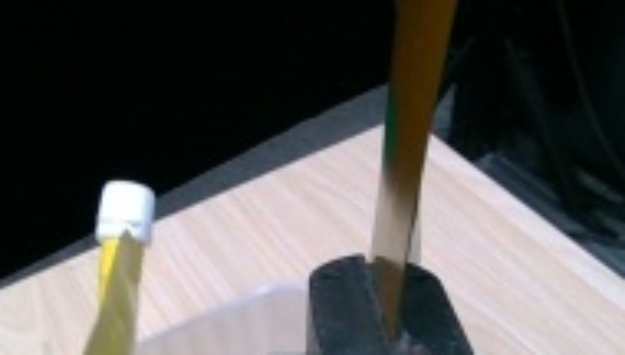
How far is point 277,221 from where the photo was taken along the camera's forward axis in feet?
1.76

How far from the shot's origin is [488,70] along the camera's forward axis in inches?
60.23

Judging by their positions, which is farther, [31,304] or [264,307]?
[31,304]

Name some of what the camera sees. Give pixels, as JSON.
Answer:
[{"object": "pouch", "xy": [416, 44]}]

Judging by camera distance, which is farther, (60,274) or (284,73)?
(284,73)

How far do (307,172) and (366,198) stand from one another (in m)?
0.06

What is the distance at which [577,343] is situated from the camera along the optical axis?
443 mm

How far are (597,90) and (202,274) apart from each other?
1.17 meters

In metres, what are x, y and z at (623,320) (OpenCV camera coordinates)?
(0.200, 0.092, 0.456)

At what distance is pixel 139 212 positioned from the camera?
0.858 feet

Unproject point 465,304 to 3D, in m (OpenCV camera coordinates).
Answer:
(0.101, 0.085, 0.471)

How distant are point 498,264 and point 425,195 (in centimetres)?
8.5

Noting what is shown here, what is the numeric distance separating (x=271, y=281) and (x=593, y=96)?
1.15 m

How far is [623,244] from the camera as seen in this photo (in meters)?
1.50

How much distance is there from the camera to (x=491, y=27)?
146.5cm

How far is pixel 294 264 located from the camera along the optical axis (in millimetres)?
503

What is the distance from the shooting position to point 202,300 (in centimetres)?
47.7

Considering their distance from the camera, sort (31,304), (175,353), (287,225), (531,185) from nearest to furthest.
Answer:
(175,353) < (31,304) < (287,225) < (531,185)
